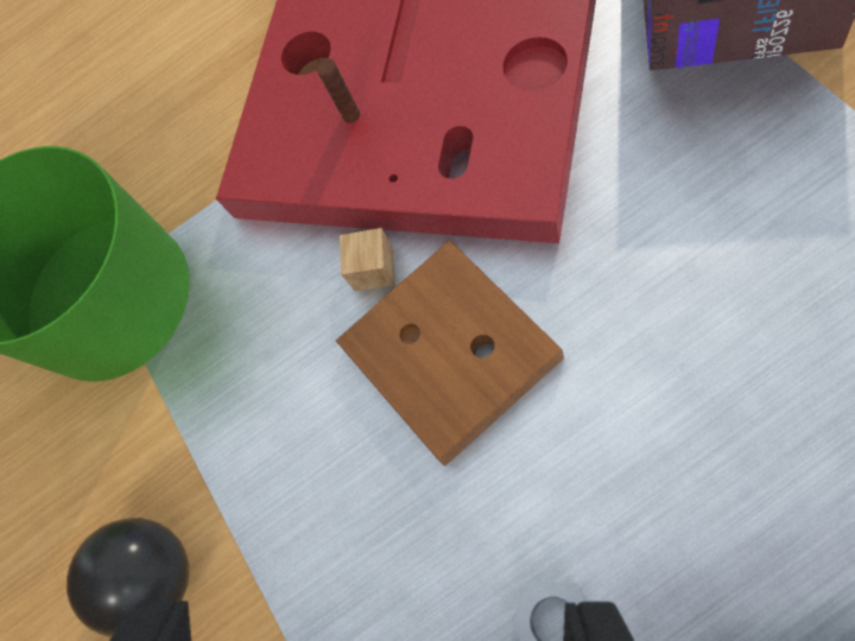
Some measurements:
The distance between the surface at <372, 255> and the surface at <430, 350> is 0.047 metres.
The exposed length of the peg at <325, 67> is 0.033 metres.
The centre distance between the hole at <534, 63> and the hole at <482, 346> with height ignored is 0.125 metres.
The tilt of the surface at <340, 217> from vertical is 0 degrees.
